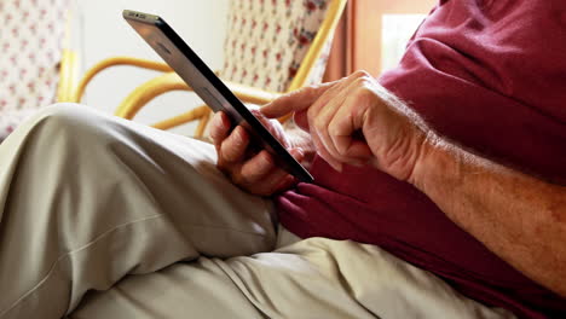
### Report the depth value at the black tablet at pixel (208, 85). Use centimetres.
82.9 centimetres

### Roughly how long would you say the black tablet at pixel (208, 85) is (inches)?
8.9 inches

